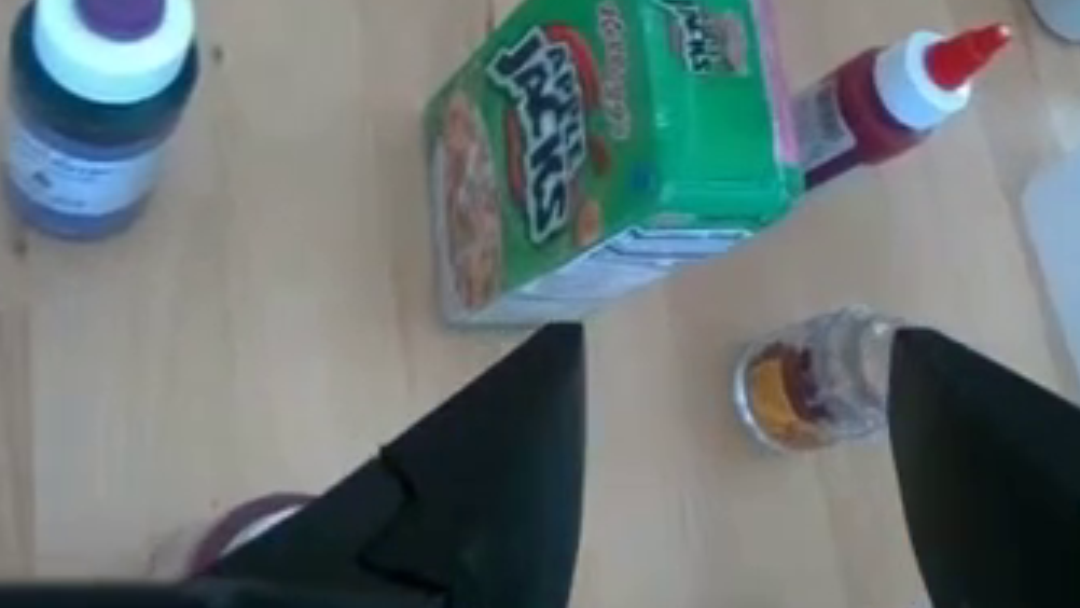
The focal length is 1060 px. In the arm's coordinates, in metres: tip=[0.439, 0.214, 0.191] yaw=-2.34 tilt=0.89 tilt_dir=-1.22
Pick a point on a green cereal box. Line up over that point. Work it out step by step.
Green cereal box: pixel (606, 114)
Going straight down, the gripper lands at: (318, 543)
Offset right in the image ≈ 0.032 m
Offset up in the image ≈ 0.086 m
Image right, in the arm's axes = (cos(yaw), sin(yaw)) = (cos(-2.34), sin(-2.34)) = (-0.696, -0.718)
Image up, in the arm's axes = (-sin(yaw), cos(yaw)) = (0.718, -0.696)
Move = offset right · image right + offset up · image up = 0.032 · (-0.696, -0.718) + 0.086 · (0.718, -0.696) = (0.039, -0.083) m
New position = tip + move = (0.439, 0.214) + (0.039, -0.083) = (0.478, 0.131) m
Distance to move = √(0.039² + (-0.083)²) = 0.092 m
Lined up already (within 0.02 m)? 0.092 ≥ 0.02, so no
